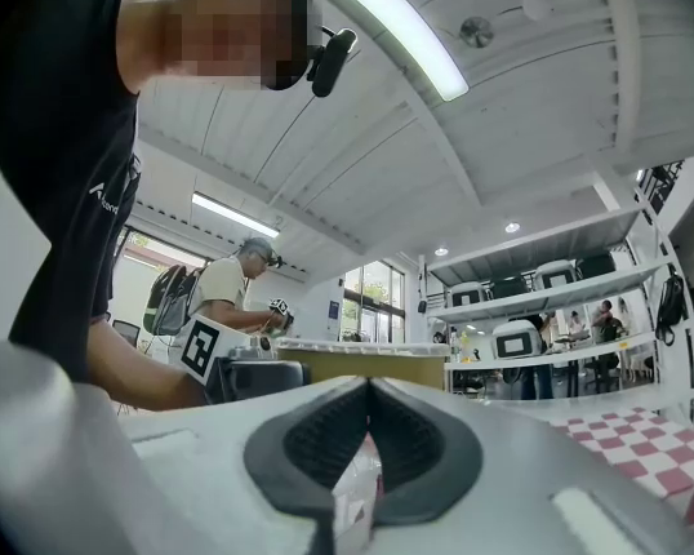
**Question:** Depth estimate for point column 283, row 212, please.
a: 4 feet b: 9 feet
**Answer:** b: 9 feet

**Question:** Depth estimate for point column 468, row 216, please.
a: 7 feet b: 5 feet
**Answer:** a: 7 feet

**Question:** Depth estimate for point column 315, row 110, please.
a: 40 feet b: 5 feet c: 10 feet d: 20 feet
**Answer:** b: 5 feet

**Question:** Depth estimate for point column 357, row 216, please.
a: 9 feet b: 3 feet c: 5 feet
**Answer:** a: 9 feet

**Question:** Depth estimate for point column 470, row 159, please.
a: 11 feet b: 6 feet
**Answer:** b: 6 feet

**Question:** Depth estimate for point column 287, row 186, please.
a: 8 feet b: 5 feet
**Answer:** a: 8 feet

**Question:** What's the as-the-crow-flies distance from point column 351, row 294 to point column 283, row 212?
a: 8 feet b: 3 feet c: 12 feet d: 5 feet
**Answer:** c: 12 feet

**Question:** How far off is point column 351, row 294 from whoever took this picture?
a: 20 feet b: 40 feet c: 83 feet d: 10 feet
**Answer:** a: 20 feet

